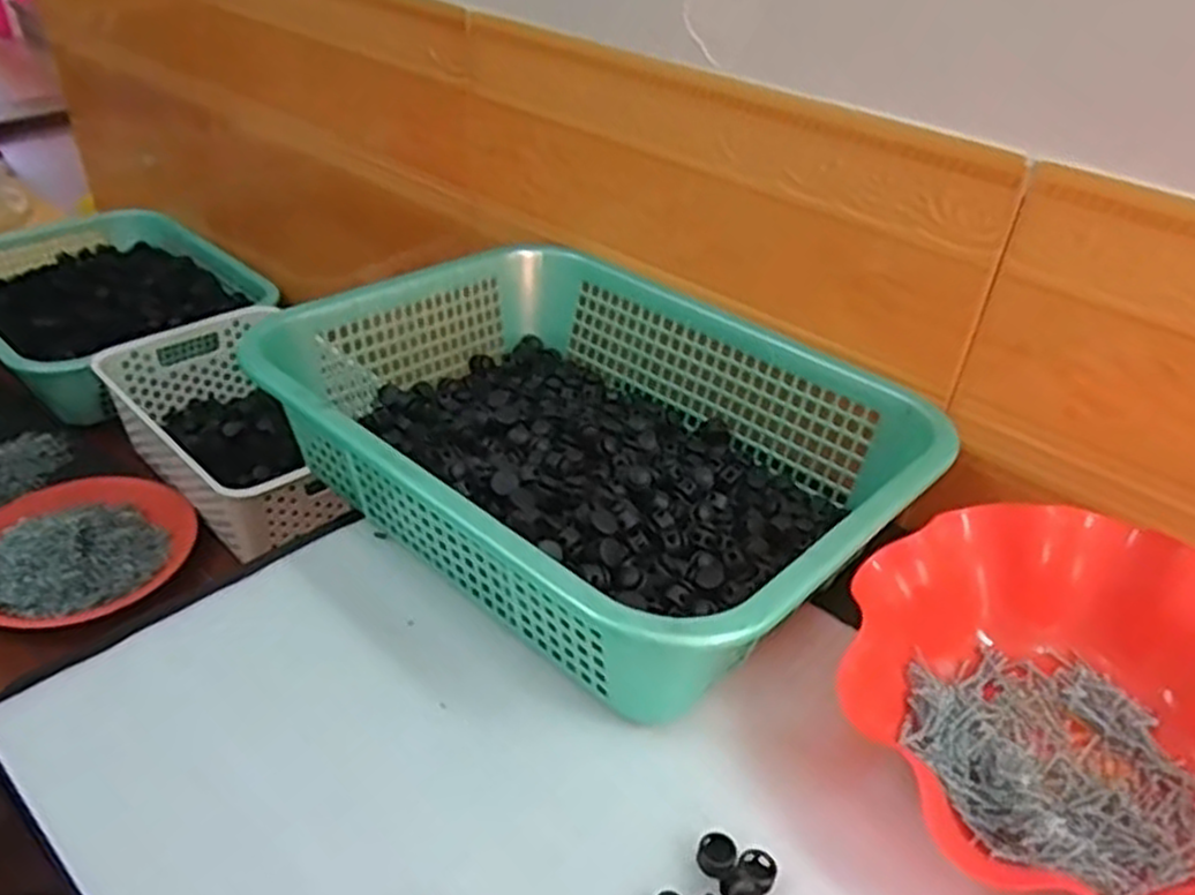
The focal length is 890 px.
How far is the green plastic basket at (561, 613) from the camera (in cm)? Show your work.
Edges: (283, 309), (740, 662)
True size ≈ 36.8 cm
Apparent size = √((740 − 283)² + (662 − 309)²) = 577 px
Distance = focal length × true size / apparent size = 890 × 36.8 / 577 = 56.8 cm
